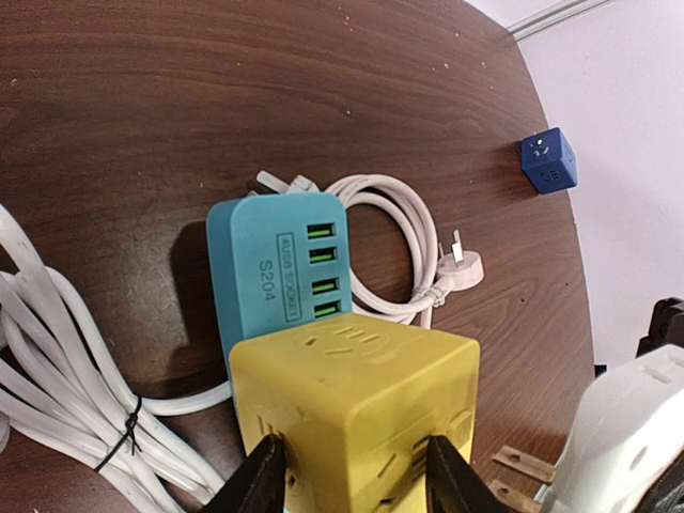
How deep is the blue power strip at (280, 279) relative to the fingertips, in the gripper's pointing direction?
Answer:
About 5.3 centimeters.
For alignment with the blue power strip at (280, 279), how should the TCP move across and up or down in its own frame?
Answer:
Left by 2.7 centimeters / up by 3.0 centimeters.
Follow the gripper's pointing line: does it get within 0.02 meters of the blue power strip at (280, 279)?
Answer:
No.
